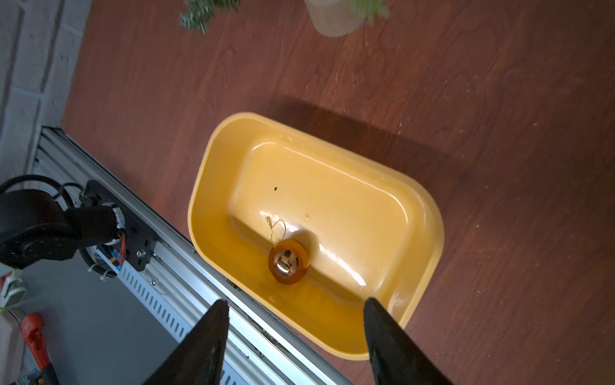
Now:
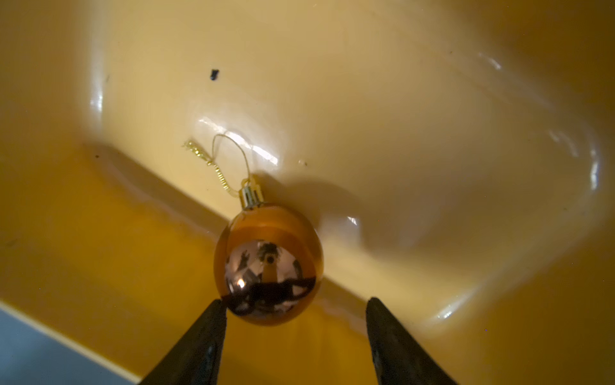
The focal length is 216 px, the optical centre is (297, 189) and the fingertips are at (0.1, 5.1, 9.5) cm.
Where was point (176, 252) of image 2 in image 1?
[256, 258]
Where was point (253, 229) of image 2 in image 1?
[282, 245]
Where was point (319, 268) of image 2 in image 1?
[306, 262]
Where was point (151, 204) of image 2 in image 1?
[247, 241]
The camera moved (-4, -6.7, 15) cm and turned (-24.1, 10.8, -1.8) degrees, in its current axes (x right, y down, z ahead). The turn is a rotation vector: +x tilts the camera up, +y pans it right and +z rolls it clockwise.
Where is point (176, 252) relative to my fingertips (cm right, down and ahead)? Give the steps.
Match in image 1: (256, 258)
Lens distortion: small
With the camera's turn undone = (256, 258) rotated by (24.1, -10.8, 1.8) degrees = (213, 164)
Shift in y = 164 − 252 = -88 px
Pixels from centre = 164 − 189 = -25 px
Depth = (focal length × move down − pixels from centre × move ahead) / shift = (216 × (-6.7) − (-25) × 15) / (-88) = (-1447.2 − (-375)) / (-88) = -1072.2 / (-88) = 12.2 cm
Right of the camera ≈ -6.8 cm
Down from the camera ≈ 3.4 cm
From the fingertips = (right, down, depth) − fingertips = (-6.8, 3.4, 12.2) − (0.1, 5.1, 9.5) = (-6.9, -1.7, 2.7) cm
If I closed now, would that point be between the fingertips? no
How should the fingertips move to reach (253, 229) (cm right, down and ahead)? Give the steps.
Match in image 1: (282, 245)
Lens distortion: small, but non-square pixels can throw off triangulation
Depth ≈ 8.8 cm
Right of the camera = (x − centre x) × depth / focal length = (253 − 297) × 8.8 / 216 = -1.8 cm
Down from the camera = (y − centre y) × depth / focal length = (229 − 189) × 8.8 / 216 = 1.6 cm
From the fingertips = (right, down, depth) − fingertips = (-1.8, 1.6, 8.8) − (0.1, 5.1, 9.5) = (-1.9, -3.5, -0.7) cm
If I closed now, would that point be between the fingertips? no
